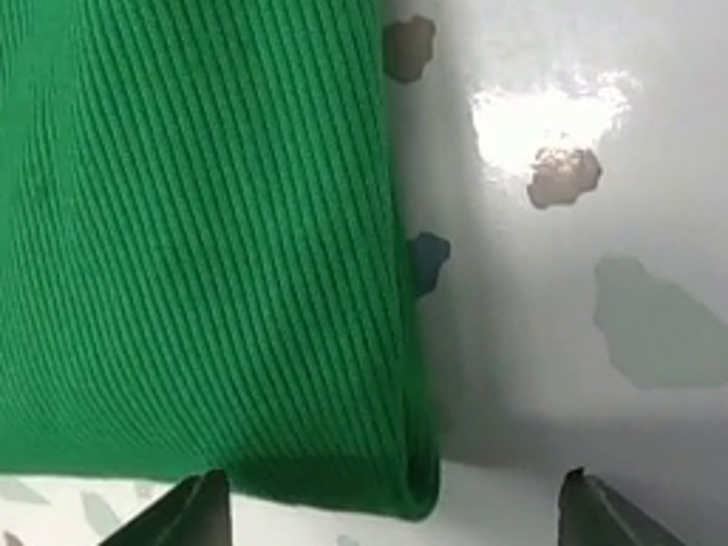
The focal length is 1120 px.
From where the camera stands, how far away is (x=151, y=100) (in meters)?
0.136

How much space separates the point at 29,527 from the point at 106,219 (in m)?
0.102

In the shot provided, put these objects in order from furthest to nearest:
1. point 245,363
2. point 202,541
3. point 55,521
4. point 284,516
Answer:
point 55,521, point 284,516, point 245,363, point 202,541

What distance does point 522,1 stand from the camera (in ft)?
0.416

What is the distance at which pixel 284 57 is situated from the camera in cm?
13.1

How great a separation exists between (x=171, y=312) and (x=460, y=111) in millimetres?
45

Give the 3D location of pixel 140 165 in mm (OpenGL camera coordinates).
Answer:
(-27, 13, -140)

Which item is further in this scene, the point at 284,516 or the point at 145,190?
the point at 284,516

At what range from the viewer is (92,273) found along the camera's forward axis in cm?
14.9

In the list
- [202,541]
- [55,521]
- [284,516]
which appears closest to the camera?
[202,541]

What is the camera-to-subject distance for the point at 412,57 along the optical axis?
137 millimetres

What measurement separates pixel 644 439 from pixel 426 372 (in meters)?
0.031

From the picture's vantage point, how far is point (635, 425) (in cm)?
13.9

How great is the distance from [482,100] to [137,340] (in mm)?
55

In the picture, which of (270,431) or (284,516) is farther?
(284,516)

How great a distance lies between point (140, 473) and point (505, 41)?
8.4 centimetres

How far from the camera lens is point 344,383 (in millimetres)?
142

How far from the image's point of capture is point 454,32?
0.435ft

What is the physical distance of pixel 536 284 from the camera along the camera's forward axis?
139 millimetres

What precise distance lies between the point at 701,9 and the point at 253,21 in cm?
4.9

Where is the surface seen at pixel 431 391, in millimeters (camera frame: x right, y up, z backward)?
(9, -17, -153)

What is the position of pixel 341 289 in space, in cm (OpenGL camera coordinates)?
(-0.3, -0.2, -13.8)
